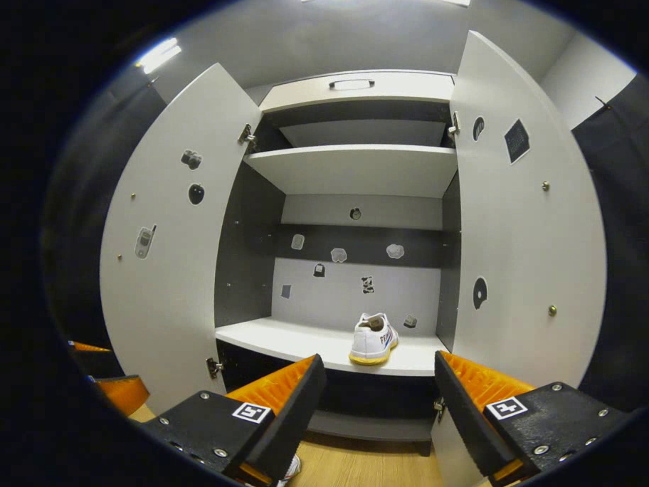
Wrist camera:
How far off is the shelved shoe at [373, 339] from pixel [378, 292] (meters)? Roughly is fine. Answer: 0.29 metres
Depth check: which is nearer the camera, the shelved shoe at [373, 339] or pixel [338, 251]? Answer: the shelved shoe at [373, 339]
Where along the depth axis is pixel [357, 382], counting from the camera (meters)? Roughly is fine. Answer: 0.52 metres
